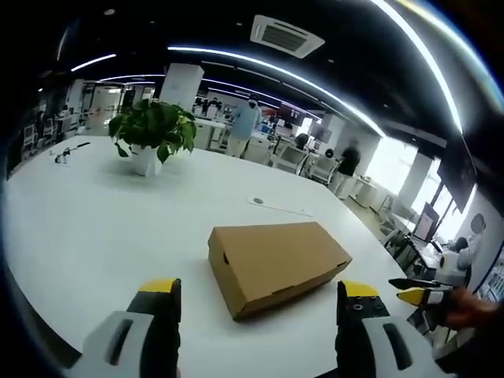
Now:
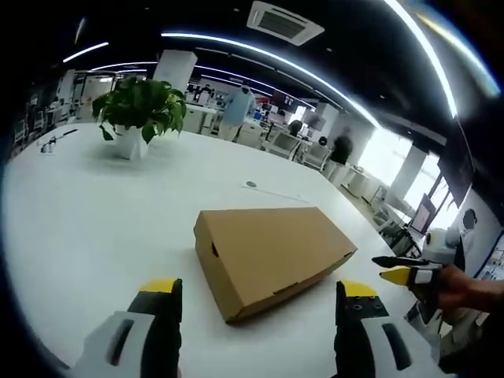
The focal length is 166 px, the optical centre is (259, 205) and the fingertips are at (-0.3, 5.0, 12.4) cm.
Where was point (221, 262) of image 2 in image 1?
[231, 269]
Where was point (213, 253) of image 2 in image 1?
[225, 261]
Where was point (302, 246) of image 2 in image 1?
[299, 257]
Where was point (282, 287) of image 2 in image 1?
[279, 288]
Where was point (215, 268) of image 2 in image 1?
[226, 275]
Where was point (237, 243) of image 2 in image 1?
[244, 254]
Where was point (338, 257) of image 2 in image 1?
[332, 266]
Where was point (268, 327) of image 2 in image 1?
[271, 325]
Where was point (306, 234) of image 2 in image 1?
[304, 246]
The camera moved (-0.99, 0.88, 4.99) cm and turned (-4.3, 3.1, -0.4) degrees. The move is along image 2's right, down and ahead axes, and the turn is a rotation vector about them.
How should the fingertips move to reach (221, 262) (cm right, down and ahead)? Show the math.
Same point in image 1: (231, 269)
Lens distortion: small
Corrected for the turn = (231, 269) rotated by (4.3, -3.1, 0.4) degrees = (222, 255)
Disparity in y = 255 - 262 = -7 px, too small to triangulate
Depth: about 18.3 cm
Right of the camera: about -4.4 cm
Down from the camera: about 6.7 cm
Offset = (right, down, depth) - fingertips = (-4.4, 6.7, 18.3) - (-0.3, 5.0, 12.4) = (-4.1, 1.7, 5.9) cm
Would the fingertips close on that exact spot? no
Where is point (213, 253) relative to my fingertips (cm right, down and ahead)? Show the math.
Same point in image 1: (225, 261)
Lens distortion: small
Corrected for the turn = (225, 261) rotated by (4.3, -3.1, 0.4) degrees = (216, 248)
Disparity in y = 248 - 253 = -5 px, too small to triangulate
Depth: about 20.2 cm
Right of the camera: about -5.9 cm
Down from the camera: about 6.2 cm
Offset = (right, down, depth) - fingertips = (-5.9, 6.2, 20.2) - (-0.3, 5.0, 12.4) = (-5.6, 1.2, 7.8) cm
Would the fingertips close on that exact spot? no
